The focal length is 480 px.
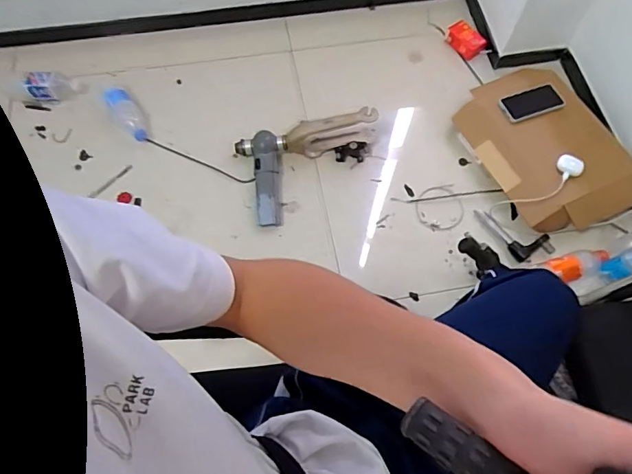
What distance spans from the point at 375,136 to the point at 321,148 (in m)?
0.146

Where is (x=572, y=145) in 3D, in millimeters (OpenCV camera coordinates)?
(627, -223, 1186)

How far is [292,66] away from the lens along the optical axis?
1467 millimetres

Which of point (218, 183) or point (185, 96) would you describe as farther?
point (185, 96)

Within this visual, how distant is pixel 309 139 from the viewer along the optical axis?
123.3cm

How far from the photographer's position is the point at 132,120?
4.076 ft

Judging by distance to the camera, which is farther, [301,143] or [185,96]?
[185,96]

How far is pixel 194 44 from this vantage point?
141.2 centimetres

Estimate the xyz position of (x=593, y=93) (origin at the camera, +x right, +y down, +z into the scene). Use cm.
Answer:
(83.3, -43.2, 145.7)

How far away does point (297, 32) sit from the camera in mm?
1461

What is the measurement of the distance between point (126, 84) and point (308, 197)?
0.631 m

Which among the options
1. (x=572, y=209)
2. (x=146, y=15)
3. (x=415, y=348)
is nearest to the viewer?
(x=415, y=348)

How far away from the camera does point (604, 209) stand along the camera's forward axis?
3.754 feet

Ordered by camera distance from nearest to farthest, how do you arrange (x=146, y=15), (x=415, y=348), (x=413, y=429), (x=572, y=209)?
(x=413, y=429), (x=415, y=348), (x=572, y=209), (x=146, y=15)

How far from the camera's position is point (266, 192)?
122.3 cm

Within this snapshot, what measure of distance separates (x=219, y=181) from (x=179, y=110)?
31.8 centimetres

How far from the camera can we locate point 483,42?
1409 mm

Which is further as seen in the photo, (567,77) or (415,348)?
(567,77)

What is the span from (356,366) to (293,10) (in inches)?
54.06

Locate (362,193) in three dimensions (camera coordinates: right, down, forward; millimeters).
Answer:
(120, -113, 1252)

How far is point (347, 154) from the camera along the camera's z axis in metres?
1.269

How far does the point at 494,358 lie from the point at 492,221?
3.312 ft

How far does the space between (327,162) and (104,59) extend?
0.719 metres
